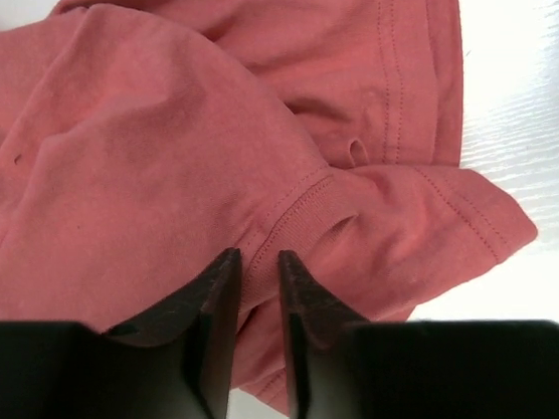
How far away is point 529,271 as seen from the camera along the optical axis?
0.570 ft

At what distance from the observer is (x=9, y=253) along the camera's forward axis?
14.6cm

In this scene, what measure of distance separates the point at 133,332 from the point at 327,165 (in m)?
0.106

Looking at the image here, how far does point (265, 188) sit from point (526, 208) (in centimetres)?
11.6

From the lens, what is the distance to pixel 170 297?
0.095 meters

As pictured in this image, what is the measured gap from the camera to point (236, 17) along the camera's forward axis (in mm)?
182

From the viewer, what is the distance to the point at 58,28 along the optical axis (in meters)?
0.176

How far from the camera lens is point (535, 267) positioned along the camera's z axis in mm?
173

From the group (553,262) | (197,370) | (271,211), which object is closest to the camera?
(197,370)

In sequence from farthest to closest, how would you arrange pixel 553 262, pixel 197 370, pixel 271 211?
pixel 553 262 → pixel 271 211 → pixel 197 370

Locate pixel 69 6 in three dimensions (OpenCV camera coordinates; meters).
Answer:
(-0.100, -0.097, 0.184)

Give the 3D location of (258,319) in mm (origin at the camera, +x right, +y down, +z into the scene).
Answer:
(-9, 50, 179)

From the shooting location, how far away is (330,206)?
150mm

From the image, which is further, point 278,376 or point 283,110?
point 278,376

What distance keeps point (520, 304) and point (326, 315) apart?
13.6 cm

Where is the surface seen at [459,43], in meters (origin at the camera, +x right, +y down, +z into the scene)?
(0.079, -0.072, 0.172)

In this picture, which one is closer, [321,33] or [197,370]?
[197,370]

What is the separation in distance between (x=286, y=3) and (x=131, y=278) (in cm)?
13.6

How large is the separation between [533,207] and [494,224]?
3.7 cm

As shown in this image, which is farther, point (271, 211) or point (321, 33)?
point (321, 33)

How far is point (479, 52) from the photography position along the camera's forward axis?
17.3cm

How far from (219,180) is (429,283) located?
9.1 cm

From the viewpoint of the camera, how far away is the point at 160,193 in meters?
0.149
